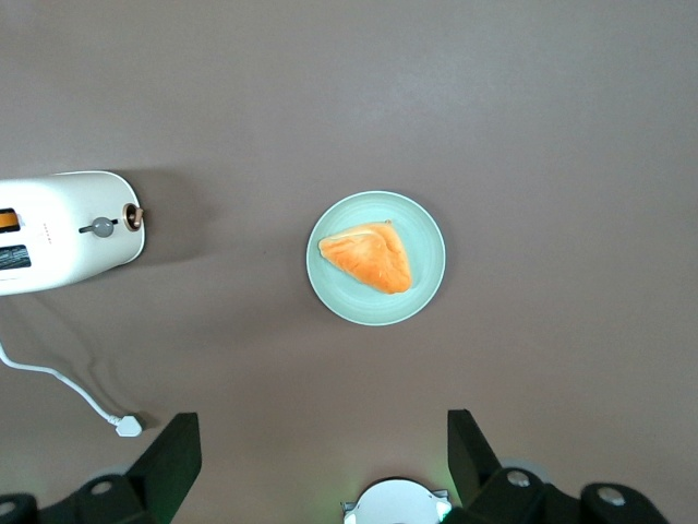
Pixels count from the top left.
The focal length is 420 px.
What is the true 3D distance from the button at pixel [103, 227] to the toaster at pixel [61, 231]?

1.6 in.

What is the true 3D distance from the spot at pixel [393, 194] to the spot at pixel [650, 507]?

20.7 in.

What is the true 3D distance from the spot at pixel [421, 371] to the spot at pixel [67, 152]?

24.5 in.

